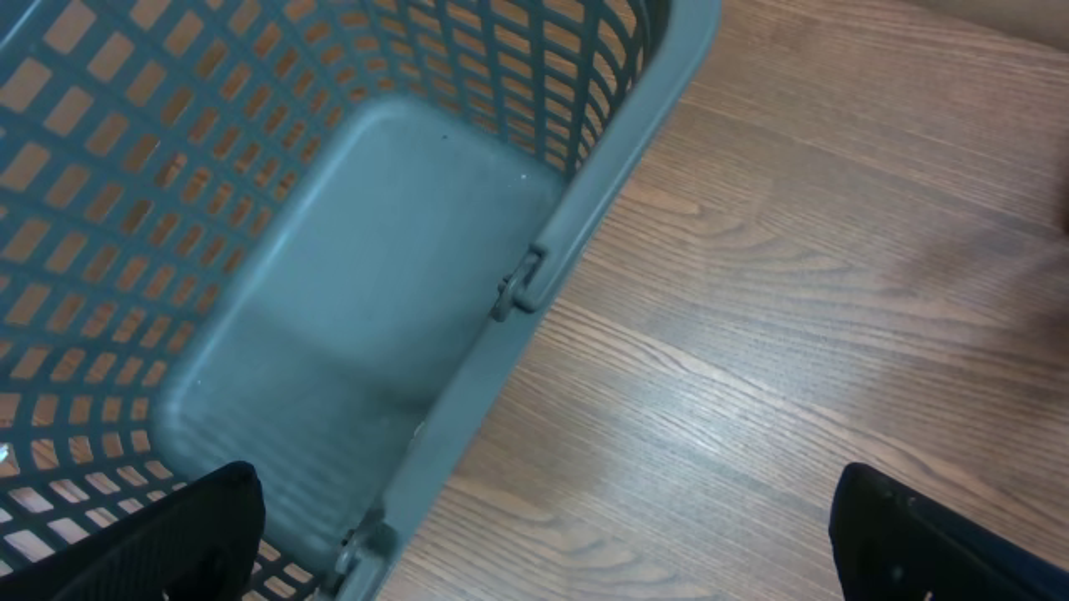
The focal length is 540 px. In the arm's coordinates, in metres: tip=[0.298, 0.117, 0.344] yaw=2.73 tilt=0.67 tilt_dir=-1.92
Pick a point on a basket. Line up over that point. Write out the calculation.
Basket: pixel (313, 177)
Where the gripper would land: (557, 434)
Offset right in the picture ≈ -0.210 m
Offset up in the picture ≈ 0.214 m
Picture right, in the arm's axes = (cos(yaw), sin(yaw)) = (cos(2.73), sin(2.73)) = (-0.916, 0.400)
Picture up, in the arm's axes = (-sin(yaw), cos(yaw)) = (-0.400, -0.916)
Move = offset right · picture right + offset up · picture up = -0.210 · (-0.916, 0.400) + 0.214 · (-0.400, -0.916) = (0.107, -0.280) m
Target = tip + move = (0.298, 0.117) + (0.107, -0.280) = (0.405, -0.163) m
Distance to move = √(0.107² + (-0.280)²) = 0.300 m
Lined up before moving (within 0.02 m)? 0.300 ≥ 0.02, so no
